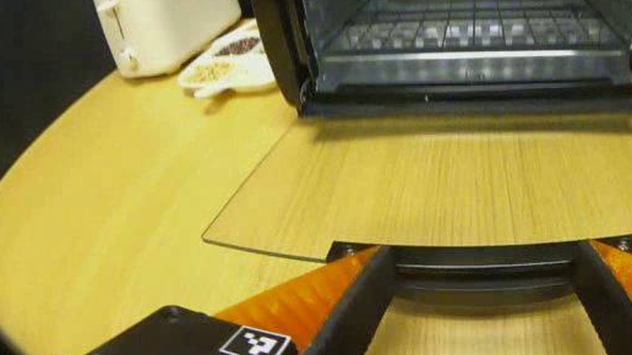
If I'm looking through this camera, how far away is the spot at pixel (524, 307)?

Roughly 0.164 meters

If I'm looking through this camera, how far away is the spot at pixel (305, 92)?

Roughly 0.297 meters

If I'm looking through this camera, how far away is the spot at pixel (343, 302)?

Roughly 0.119 meters

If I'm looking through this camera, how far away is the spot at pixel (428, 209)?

Roughly 0.226 meters

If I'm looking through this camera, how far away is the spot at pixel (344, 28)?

Roughly 0.329 meters

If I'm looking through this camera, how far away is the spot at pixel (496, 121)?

Roughly 0.264 meters

